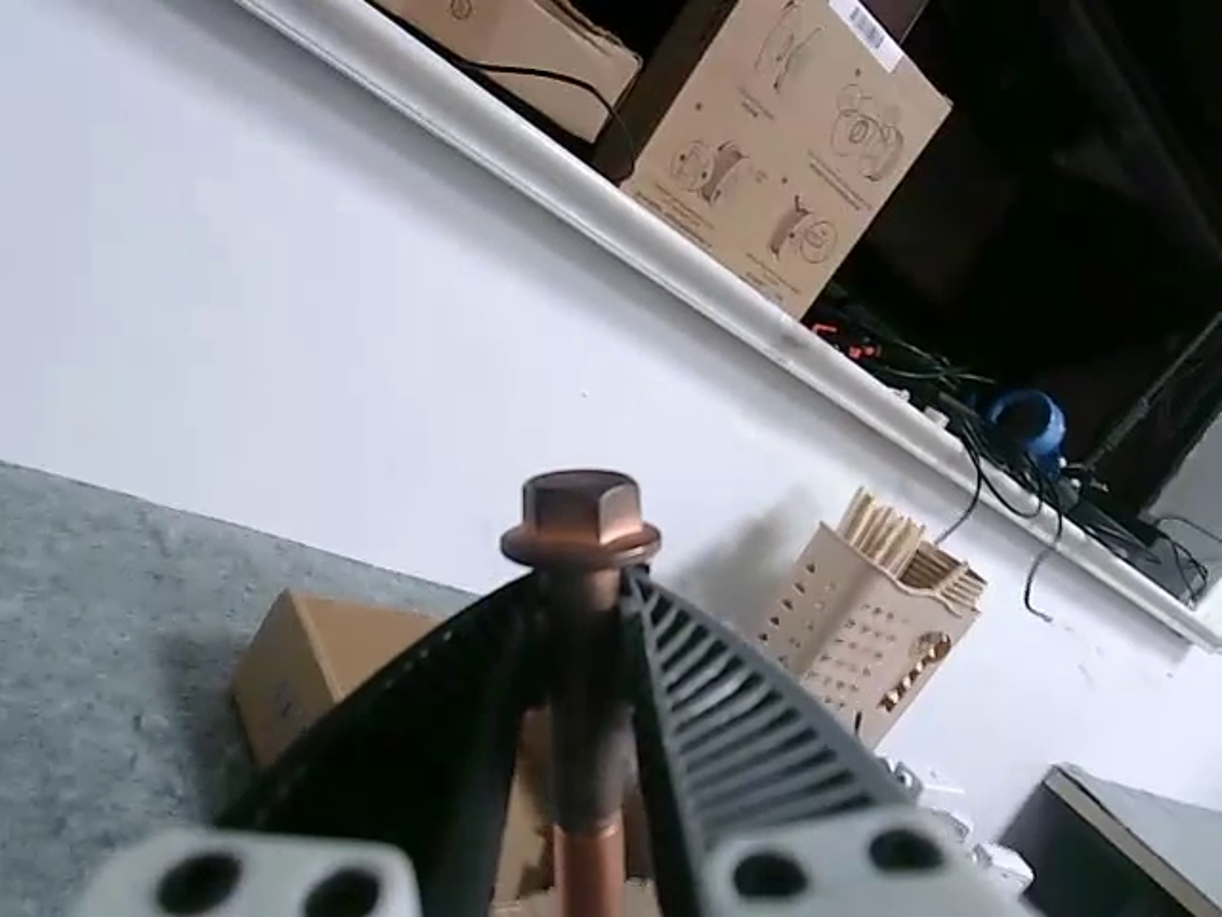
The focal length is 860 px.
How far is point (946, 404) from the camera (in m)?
0.729
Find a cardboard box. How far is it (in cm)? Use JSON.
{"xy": [778, 115], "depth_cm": 56.9}
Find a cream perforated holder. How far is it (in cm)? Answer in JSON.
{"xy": [875, 602], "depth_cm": 59.0}
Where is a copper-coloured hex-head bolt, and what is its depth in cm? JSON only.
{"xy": [583, 524], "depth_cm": 11.2}
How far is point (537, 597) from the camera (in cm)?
11.6
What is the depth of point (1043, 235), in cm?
100.8
